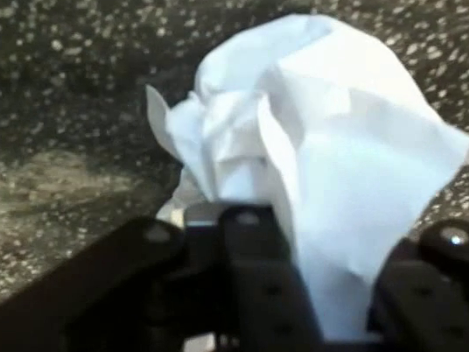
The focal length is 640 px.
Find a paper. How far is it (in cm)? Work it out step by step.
Position in the image: (306, 132)
Edge pixels: (197, 71), (407, 231)
Apparent span = √((407 - 197)² + (231 - 71)²) = 264 px
True span ≈ 5.7 cm
Depth = focal length · true span / apparent span = 640 · 5.7 / 264 = 13.8 cm
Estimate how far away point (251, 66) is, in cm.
14.9
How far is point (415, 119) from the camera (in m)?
0.14
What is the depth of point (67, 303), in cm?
10.0
